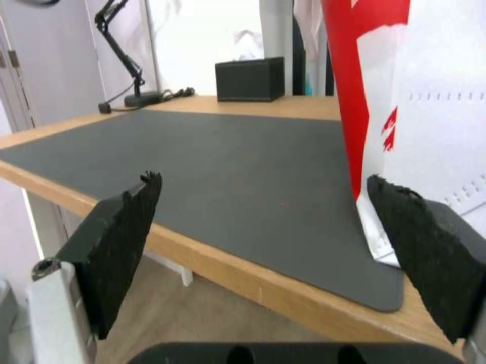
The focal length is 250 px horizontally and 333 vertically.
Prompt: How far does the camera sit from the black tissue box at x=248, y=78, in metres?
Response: ~0.784 metres

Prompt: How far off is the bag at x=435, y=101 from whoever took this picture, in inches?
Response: ~6.6 inches

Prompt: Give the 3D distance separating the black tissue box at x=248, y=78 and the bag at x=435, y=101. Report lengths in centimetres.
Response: ~65.9 centimetres

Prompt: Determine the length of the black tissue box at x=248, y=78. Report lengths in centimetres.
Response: ~22.7 centimetres

